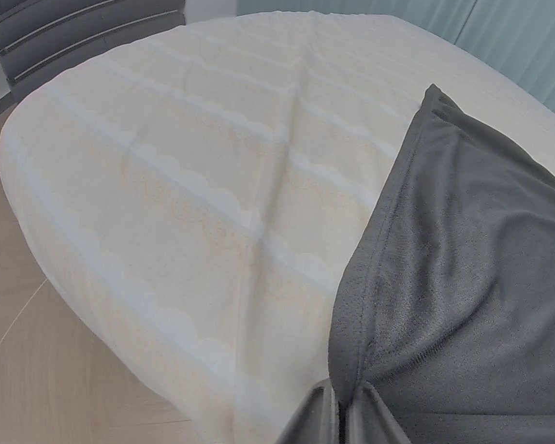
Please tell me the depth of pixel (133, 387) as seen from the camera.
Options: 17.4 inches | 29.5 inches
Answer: 17.4 inches
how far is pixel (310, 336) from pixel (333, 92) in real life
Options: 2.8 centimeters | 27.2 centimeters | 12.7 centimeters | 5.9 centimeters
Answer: 27.2 centimeters
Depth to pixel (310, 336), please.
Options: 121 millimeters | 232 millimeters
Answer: 121 millimeters
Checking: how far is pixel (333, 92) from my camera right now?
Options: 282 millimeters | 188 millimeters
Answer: 282 millimeters
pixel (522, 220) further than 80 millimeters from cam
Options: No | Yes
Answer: Yes
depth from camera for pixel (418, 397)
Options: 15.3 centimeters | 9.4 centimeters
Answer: 9.4 centimeters
